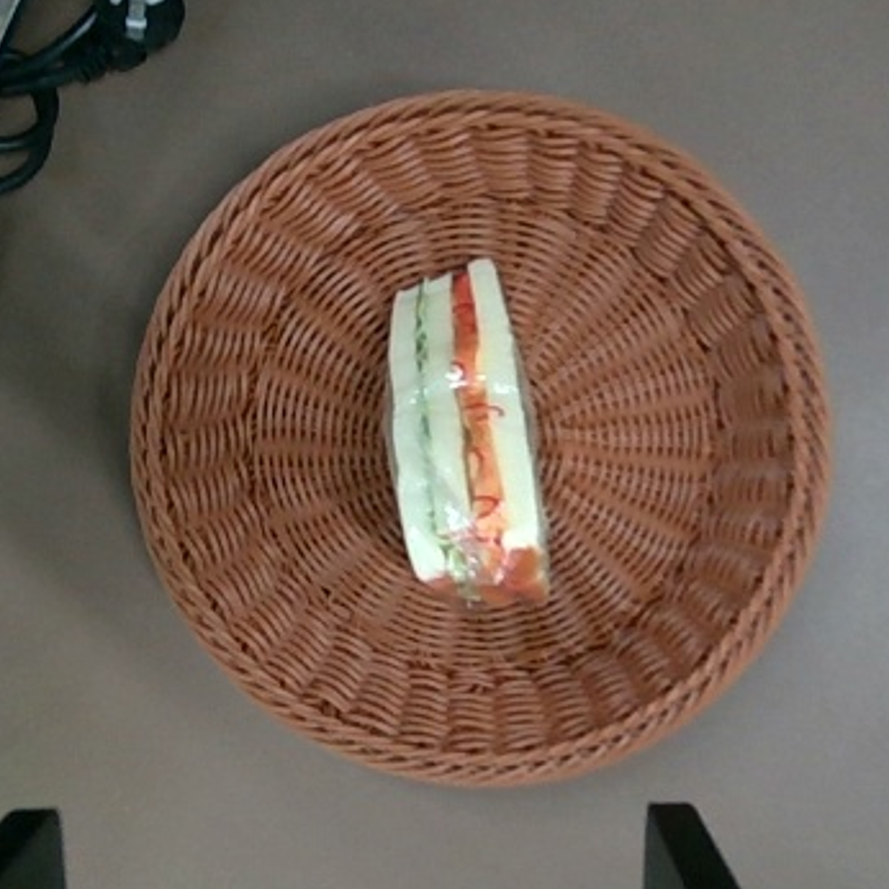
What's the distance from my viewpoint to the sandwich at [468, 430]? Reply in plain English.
The range from the camera to the sandwich at [468, 430] is 37.4 cm.
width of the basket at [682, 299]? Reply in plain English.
The basket at [682, 299] is roughly 29.1 cm across.
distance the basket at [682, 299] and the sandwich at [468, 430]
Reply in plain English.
The actual distance between the basket at [682, 299] and the sandwich at [468, 430] is close to 13.1 cm.
